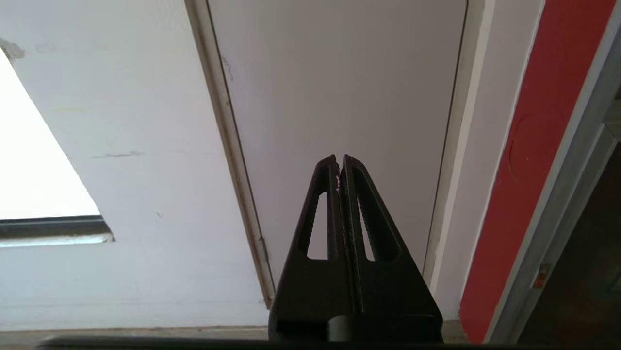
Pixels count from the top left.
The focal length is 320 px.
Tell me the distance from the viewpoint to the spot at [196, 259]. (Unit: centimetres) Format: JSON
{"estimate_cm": 104}
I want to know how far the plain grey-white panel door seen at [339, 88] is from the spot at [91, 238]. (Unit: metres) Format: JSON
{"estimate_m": 0.95}
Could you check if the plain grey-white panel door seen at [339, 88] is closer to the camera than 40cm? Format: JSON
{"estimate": false}
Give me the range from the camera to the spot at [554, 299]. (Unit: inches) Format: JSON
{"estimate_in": 31}
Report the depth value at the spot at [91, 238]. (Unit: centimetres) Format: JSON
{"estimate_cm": 104}
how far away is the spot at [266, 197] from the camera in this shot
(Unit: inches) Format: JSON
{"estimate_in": 36}
